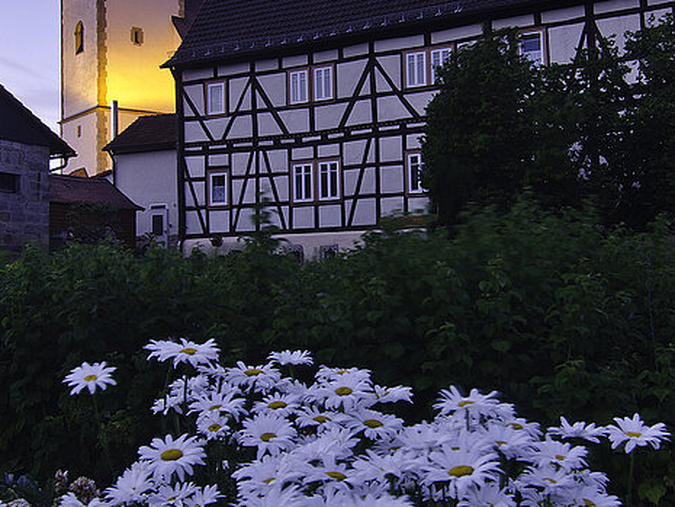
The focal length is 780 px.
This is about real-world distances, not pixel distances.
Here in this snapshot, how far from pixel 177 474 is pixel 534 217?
458 cm

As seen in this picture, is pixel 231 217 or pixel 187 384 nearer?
pixel 187 384

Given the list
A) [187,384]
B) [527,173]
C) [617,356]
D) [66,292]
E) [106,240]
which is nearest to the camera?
[187,384]

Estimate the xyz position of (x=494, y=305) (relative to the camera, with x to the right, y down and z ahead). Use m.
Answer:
(0.77, 0.25, 3.77)

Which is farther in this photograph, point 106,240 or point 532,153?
point 532,153

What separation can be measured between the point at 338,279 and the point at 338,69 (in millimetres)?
18698

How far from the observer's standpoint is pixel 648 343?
12.9 feet

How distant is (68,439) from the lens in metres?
4.55

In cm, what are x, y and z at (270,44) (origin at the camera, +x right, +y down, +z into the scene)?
(-192, -617, 2297)

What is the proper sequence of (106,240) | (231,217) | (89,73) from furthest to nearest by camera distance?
(89,73) > (231,217) > (106,240)

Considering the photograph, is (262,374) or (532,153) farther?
(532,153)

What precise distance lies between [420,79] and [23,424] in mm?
17902

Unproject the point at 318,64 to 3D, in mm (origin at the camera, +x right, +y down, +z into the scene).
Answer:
(-506, -5524, 22723)

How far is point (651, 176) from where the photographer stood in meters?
14.5

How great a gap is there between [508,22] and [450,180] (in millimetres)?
7887

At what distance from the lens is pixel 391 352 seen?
382 cm

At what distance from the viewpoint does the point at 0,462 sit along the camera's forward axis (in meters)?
4.65

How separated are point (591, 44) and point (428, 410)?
1662 cm

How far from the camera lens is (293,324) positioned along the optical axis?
435 centimetres

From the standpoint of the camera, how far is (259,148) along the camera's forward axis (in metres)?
23.5

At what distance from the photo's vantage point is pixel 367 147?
21.6m

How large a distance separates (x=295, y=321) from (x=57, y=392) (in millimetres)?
1484

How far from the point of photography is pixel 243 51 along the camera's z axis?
23434mm
